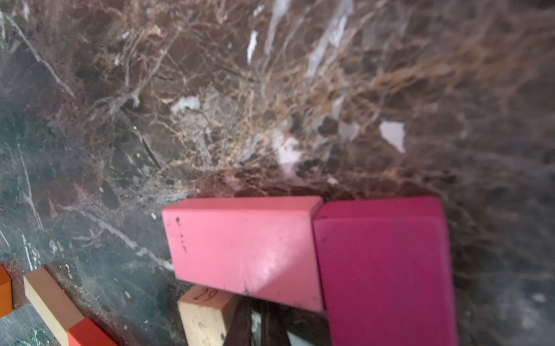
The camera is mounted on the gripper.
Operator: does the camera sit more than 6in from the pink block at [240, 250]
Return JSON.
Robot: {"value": false}
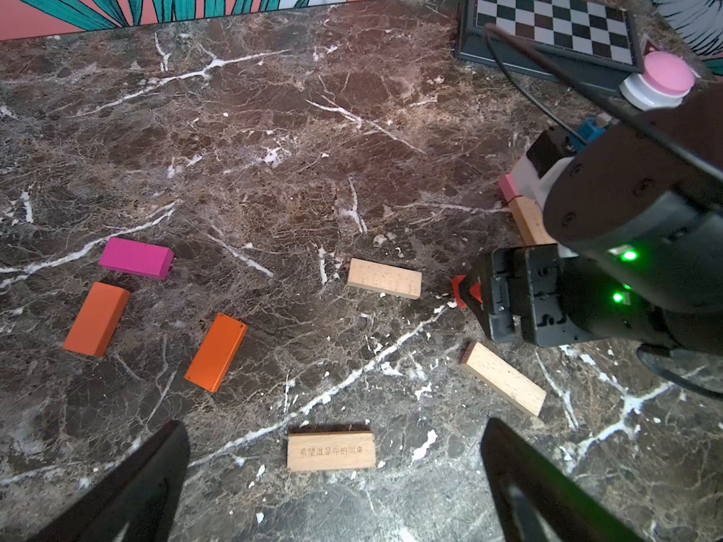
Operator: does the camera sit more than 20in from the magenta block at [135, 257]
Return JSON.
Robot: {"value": false}
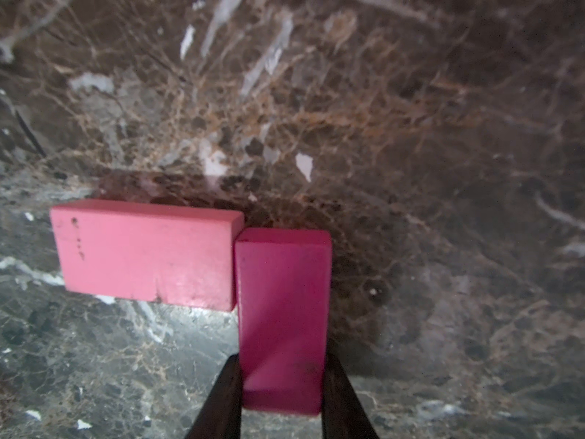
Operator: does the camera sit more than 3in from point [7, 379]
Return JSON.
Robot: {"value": true}
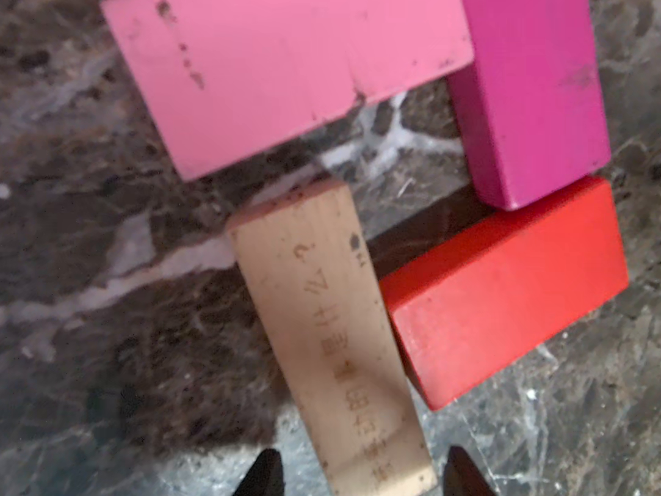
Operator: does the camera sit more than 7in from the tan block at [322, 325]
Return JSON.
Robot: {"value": false}
